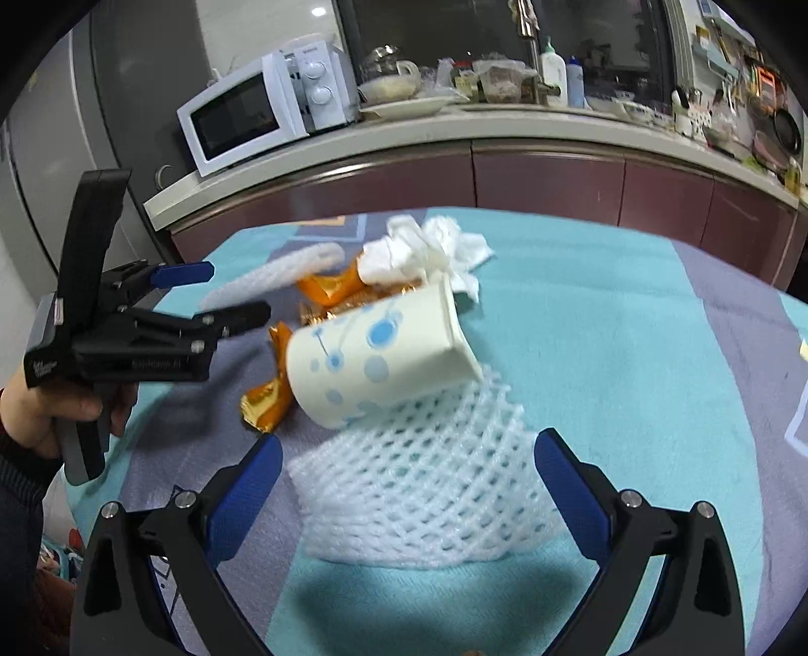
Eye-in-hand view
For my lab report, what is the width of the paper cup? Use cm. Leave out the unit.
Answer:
4.2
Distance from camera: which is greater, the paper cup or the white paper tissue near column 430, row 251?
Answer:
white paper tissue
